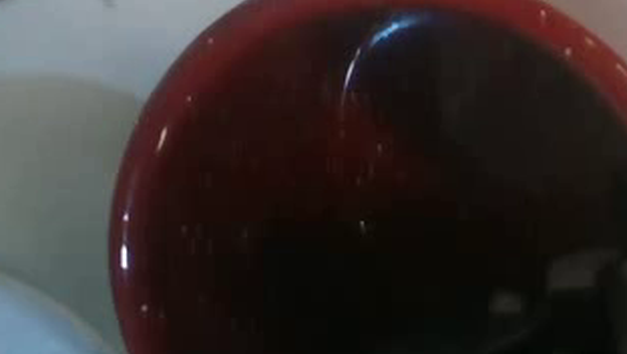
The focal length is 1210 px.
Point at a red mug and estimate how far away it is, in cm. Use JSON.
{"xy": [378, 149], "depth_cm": 23.4}
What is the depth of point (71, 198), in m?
0.372
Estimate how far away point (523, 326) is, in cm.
13.3
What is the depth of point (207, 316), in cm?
19.1
